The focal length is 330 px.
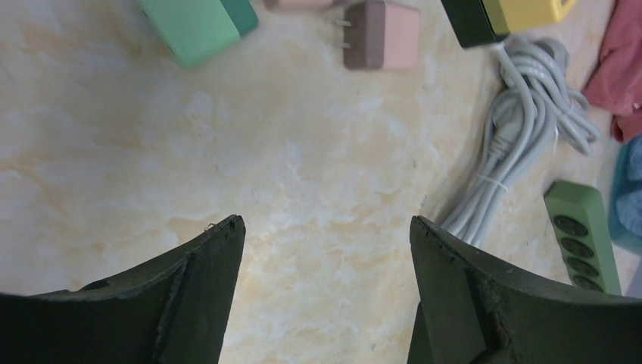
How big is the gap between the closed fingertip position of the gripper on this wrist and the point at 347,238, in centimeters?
11.7

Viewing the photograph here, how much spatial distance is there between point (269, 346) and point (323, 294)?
0.185 feet

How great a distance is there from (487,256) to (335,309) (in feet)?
0.651

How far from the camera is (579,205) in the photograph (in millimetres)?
354

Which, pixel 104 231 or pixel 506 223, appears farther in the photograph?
pixel 506 223

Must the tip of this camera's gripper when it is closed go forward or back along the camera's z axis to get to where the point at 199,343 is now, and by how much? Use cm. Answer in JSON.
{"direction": "back", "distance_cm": 5.1}

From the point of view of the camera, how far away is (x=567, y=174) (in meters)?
0.404

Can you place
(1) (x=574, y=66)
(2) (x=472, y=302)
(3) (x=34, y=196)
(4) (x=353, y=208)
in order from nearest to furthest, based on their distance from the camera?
(2) (x=472, y=302)
(3) (x=34, y=196)
(4) (x=353, y=208)
(1) (x=574, y=66)

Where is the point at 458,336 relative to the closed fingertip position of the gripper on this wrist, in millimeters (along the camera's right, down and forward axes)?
(39, 26, -54)

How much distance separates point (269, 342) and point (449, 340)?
0.184 m

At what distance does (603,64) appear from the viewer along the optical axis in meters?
0.368

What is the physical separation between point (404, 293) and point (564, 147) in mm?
268

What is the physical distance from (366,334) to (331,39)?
0.251 m

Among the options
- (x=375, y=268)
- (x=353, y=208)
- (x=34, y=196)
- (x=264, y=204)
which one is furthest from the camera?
(x=375, y=268)

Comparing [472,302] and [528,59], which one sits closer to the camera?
[472,302]

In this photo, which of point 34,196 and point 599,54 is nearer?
point 34,196

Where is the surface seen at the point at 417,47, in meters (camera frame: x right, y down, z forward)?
(0.061, -0.091, 0.220)

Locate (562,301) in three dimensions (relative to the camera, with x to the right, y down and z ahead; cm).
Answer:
(4.0, 2.0, 5.5)

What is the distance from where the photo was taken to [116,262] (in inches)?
7.34

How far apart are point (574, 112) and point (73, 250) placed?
42.2cm

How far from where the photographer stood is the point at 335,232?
10.03 inches

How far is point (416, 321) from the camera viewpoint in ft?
1.071

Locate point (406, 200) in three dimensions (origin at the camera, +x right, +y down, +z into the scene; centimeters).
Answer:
(6.9, 1.6, 28.3)

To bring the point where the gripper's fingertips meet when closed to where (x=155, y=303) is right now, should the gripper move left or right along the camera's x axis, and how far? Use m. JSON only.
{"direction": "left", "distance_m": 0.038}

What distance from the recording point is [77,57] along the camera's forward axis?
6.19 inches

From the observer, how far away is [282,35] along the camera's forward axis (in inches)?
7.92

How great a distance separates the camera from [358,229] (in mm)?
265
